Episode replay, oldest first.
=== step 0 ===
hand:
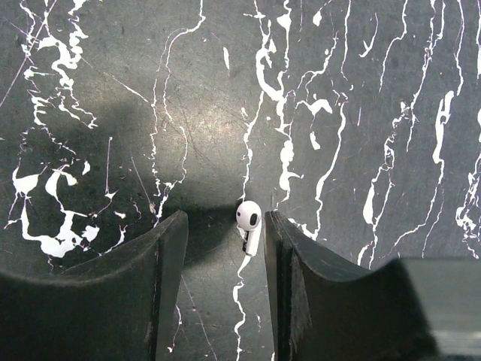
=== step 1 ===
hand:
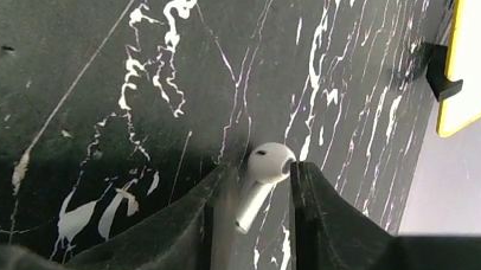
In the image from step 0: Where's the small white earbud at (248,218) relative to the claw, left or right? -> right
